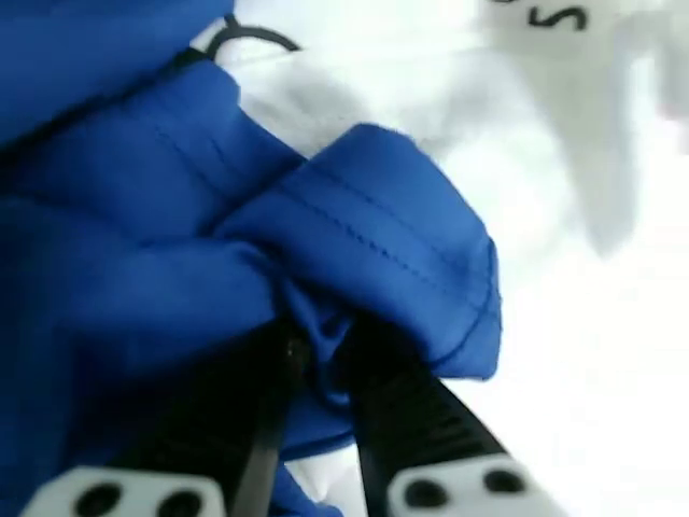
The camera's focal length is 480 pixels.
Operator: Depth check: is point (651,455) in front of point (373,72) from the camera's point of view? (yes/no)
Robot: No.
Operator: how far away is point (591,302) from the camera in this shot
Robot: Roughly 149 millimeters from the viewpoint.
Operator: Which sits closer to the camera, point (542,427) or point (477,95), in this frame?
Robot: The closer one is point (477,95).
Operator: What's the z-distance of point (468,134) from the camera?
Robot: I'd estimate 136 millimeters.
